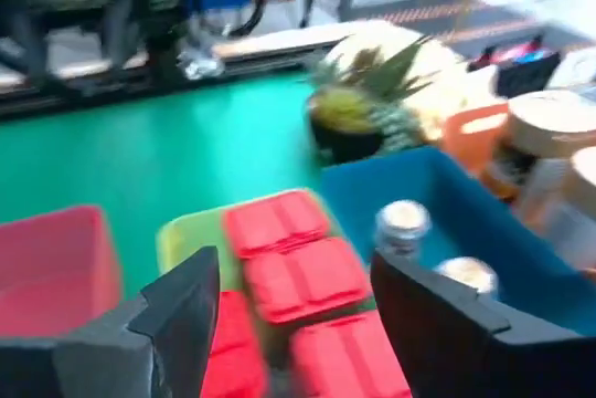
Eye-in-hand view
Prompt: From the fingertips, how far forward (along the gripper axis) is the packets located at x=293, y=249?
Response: 108 mm more.

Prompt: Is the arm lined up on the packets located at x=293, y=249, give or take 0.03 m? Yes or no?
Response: no

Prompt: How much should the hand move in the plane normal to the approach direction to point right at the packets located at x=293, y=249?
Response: The gripper should go 6 mm to the right and 54 mm down.

